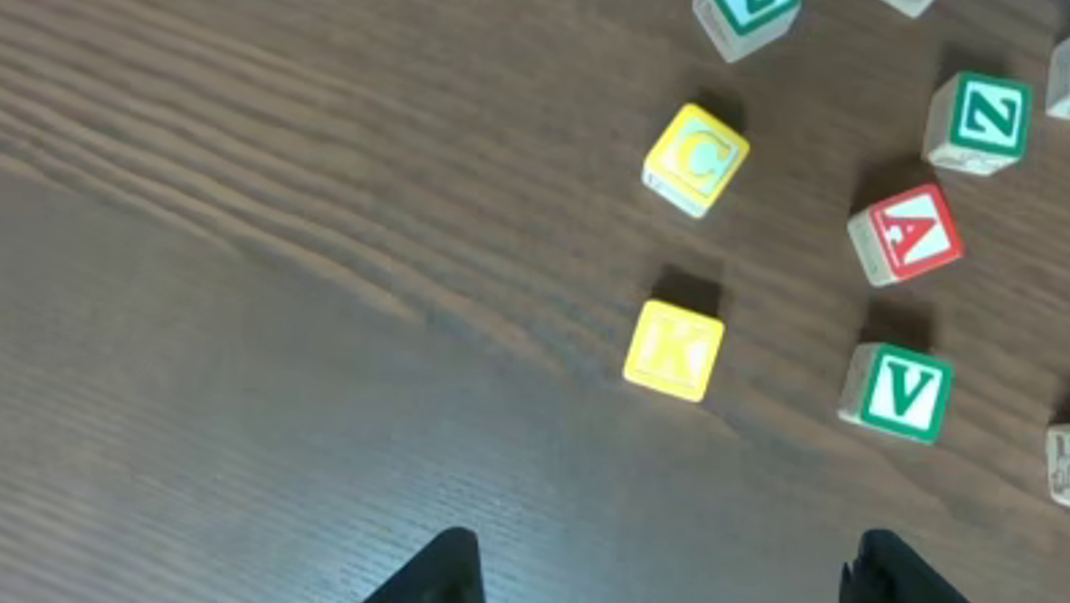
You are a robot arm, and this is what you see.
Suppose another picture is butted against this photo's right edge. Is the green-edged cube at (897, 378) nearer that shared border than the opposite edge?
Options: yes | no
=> yes
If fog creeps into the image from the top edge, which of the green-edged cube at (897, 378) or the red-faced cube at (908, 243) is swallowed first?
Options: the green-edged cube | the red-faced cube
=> the red-faced cube
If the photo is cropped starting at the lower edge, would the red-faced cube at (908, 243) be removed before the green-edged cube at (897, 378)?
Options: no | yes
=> no
